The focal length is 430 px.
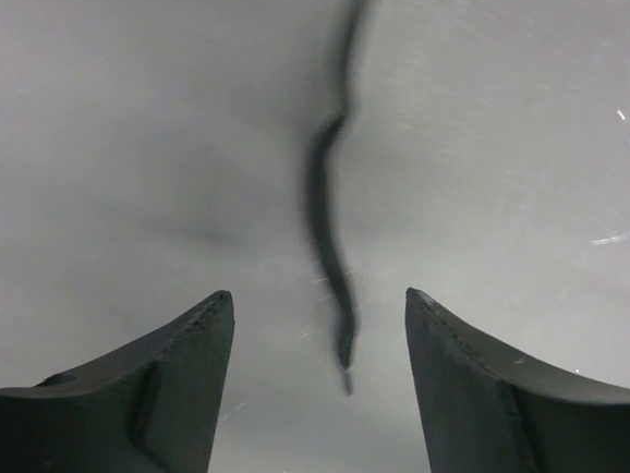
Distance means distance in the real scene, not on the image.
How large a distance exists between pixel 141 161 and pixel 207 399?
0.091 metres

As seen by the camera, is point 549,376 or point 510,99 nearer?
point 549,376

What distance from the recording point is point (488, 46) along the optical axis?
0.482 ft

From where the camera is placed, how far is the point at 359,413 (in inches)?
8.20

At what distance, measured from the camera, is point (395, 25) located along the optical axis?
0.144 meters

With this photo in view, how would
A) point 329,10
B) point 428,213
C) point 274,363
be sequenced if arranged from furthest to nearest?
1. point 274,363
2. point 428,213
3. point 329,10

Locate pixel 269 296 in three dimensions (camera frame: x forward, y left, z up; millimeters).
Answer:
(182, 19, -26)

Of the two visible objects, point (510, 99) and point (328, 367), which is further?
point (328, 367)

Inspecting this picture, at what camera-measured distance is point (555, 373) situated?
77 mm

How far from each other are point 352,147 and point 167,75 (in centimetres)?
7.0

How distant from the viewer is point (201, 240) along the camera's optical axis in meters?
0.171

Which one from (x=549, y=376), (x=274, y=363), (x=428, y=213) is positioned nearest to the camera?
(x=549, y=376)

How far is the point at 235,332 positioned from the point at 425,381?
0.096 metres

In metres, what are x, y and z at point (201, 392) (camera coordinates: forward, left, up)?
(0.109, 0.029, -0.041)

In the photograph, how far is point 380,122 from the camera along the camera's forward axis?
0.510ft

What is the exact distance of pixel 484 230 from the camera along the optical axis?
17.3 cm

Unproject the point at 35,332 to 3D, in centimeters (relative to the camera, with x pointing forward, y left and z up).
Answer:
(18.5, 12.3, -4.3)

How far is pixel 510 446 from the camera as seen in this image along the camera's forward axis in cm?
6.5

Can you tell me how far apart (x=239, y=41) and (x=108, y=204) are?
0.257ft

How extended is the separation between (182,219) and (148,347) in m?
0.082

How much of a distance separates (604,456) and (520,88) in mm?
136

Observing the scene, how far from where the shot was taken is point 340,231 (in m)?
0.171
